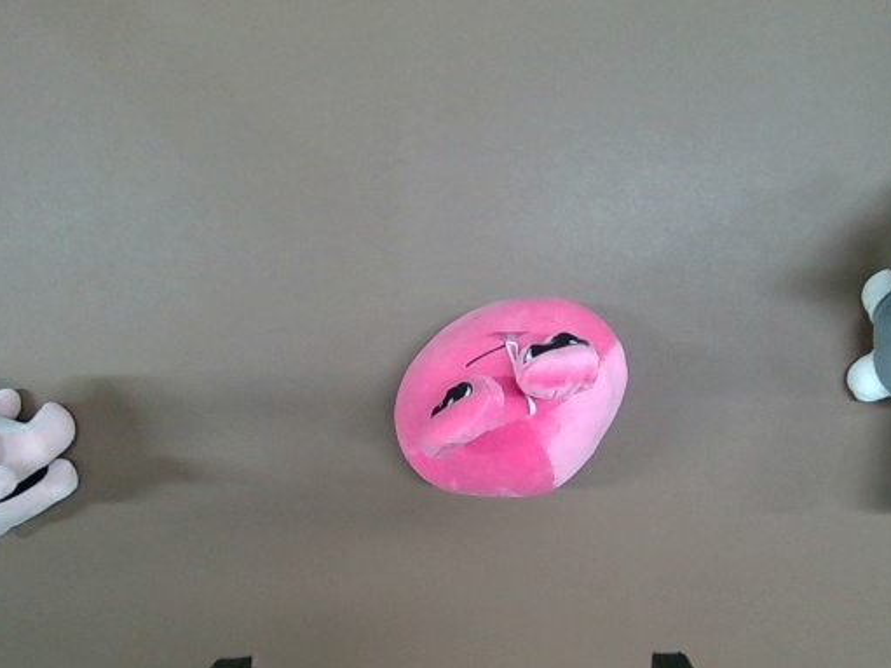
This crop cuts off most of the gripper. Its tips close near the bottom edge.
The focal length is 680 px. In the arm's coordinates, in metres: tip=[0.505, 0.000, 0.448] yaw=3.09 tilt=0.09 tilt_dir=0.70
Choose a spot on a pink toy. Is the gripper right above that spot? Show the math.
Pink toy: pixel (510, 415)
Spot straight below the gripper: (509, 428)
Error right in the picture ~ 0.000 m
Error up in the picture ~ 0.011 m
Picture right, in the arm's axes = (cos(yaw), sin(yaw)) = (cos(3.09), sin(3.09)) = (-0.999, 0.052)
Picture up, in the arm's axes = (-sin(yaw), cos(yaw)) = (-0.052, -0.999)
Move = error right * picture right + error up * picture up = 0.000 * (-0.999, 0.052) + 0.011 * (-0.052, -0.999) = (-0.001, -0.011) m
New position = tip + move = (0.505, 0.000) + (-0.001, -0.011) = (0.504, -0.011) m
Length of the move = sqrt((-0.001)**2 + (-0.011)**2) = 0.011 m
Lined up (within 0.02 m)? 0.011 < 0.02, so yes
